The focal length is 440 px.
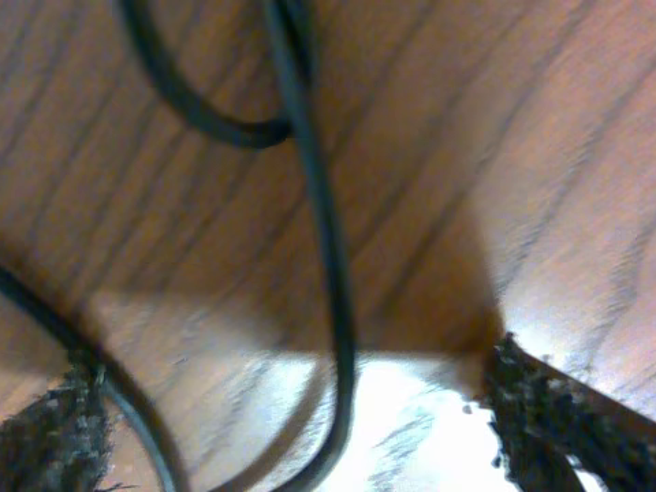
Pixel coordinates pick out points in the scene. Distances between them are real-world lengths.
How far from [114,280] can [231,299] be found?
0.087 feet

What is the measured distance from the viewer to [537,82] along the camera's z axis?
0.084m

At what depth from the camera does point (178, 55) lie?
0.262ft

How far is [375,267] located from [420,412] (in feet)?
0.119

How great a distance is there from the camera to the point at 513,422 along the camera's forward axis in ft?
0.264

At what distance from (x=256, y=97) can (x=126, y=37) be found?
0.087 ft

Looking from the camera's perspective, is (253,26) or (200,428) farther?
(200,428)

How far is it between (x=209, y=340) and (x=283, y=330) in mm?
17

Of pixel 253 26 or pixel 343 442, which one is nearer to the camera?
pixel 253 26

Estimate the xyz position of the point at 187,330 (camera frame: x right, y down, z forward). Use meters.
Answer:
(-0.031, 0.019, 0.096)

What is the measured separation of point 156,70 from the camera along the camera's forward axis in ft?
0.263

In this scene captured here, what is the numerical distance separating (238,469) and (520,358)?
70mm

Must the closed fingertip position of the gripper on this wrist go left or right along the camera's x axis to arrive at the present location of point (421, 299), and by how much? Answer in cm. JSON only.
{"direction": "right", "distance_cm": 2.9}

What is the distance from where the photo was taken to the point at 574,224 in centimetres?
9.1

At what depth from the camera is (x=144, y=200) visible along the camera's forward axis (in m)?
0.088

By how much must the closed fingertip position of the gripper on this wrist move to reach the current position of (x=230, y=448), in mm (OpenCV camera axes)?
(-14, 14, 10)

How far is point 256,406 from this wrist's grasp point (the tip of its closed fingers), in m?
0.010

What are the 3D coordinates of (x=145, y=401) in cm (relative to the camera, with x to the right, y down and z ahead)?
(-4.3, 3.6, 10.0)

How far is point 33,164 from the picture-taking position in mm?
85

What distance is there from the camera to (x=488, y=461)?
0.106 m

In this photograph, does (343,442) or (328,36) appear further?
(343,442)

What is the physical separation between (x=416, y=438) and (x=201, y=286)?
0.060m

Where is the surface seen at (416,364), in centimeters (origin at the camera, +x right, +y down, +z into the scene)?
(1.9, 2.6, 9.9)

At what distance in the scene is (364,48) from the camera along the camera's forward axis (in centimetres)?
8.1
